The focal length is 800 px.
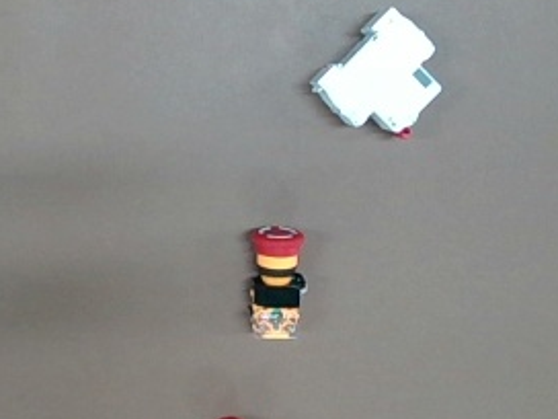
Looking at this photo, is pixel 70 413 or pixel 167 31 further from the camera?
pixel 70 413

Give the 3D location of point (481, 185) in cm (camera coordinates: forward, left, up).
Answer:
(61.3, -14.8, 1.8)

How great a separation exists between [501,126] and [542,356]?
0.593ft

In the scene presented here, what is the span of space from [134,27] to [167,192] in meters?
0.122

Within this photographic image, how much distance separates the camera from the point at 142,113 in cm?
57.0

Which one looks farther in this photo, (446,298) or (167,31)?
(446,298)

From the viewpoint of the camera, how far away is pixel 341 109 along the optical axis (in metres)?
0.558

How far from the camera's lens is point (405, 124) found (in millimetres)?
565

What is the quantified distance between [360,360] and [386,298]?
52 millimetres

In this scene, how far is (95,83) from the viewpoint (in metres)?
0.562

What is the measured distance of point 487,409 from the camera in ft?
2.110

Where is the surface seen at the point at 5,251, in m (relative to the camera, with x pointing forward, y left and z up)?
(0.573, 0.204, -0.031)

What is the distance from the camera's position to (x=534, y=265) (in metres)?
0.628

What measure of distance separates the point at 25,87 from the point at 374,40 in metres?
0.250

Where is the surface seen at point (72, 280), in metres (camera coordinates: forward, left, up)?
(0.584, 0.154, -0.053)

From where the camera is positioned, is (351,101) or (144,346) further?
(144,346)

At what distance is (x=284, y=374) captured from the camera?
61.7cm

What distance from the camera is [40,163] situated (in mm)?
566

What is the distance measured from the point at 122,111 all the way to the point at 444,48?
0.239 m

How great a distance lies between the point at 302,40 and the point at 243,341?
0.753 ft

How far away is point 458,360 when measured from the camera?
0.633 meters
